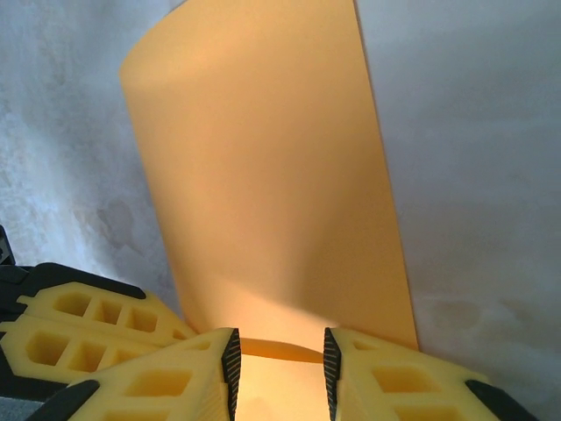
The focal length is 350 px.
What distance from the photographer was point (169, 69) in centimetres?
11.3

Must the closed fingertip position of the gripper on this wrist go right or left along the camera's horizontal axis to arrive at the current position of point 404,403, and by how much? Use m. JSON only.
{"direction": "right", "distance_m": 0.020}

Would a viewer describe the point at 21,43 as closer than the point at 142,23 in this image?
No

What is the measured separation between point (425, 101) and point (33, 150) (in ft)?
0.828

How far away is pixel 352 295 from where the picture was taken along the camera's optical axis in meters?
0.088

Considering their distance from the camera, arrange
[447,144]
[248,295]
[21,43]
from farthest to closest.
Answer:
[21,43] > [248,295] > [447,144]

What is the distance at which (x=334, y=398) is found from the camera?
0.279ft

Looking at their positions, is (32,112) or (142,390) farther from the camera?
(32,112)

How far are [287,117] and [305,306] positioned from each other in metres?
0.053

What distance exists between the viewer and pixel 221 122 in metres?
0.103

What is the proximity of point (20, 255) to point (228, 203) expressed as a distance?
335 mm

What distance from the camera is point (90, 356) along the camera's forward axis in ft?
0.354

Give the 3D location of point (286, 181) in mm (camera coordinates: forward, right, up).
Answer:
(93, 1, 9)

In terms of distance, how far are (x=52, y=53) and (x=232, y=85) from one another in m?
0.132

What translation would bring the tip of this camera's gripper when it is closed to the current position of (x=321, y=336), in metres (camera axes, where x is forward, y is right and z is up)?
(0.005, 0.011, 0.001)

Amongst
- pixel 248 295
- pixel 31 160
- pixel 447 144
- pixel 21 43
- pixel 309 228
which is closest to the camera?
pixel 447 144

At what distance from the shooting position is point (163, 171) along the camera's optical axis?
0.130 m

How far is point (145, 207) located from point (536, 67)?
0.449 ft

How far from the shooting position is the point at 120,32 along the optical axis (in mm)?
126

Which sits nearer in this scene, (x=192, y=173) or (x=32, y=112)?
(x=192, y=173)

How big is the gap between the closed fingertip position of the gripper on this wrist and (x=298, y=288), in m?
0.016

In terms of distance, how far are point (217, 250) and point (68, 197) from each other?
0.139m

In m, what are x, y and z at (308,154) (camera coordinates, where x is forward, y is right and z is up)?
(0.086, 0.007, 0.015)

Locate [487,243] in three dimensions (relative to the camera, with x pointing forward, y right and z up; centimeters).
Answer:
(6.5, 3.9, -0.6)

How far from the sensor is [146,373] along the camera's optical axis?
0.230 feet

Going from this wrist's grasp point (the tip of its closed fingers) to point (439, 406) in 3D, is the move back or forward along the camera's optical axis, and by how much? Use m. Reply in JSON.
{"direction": "back", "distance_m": 0.036}

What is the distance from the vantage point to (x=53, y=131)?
0.195 meters
